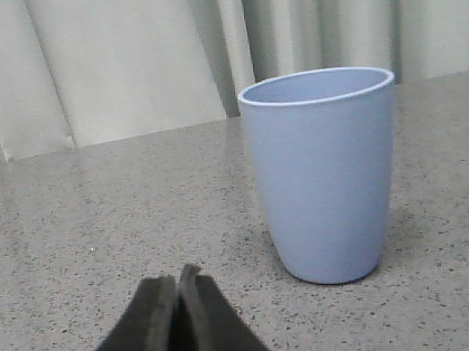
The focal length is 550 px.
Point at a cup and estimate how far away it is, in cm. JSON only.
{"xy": [317, 125], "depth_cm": 25.2}
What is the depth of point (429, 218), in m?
0.348
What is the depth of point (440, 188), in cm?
38.6
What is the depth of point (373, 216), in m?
0.279
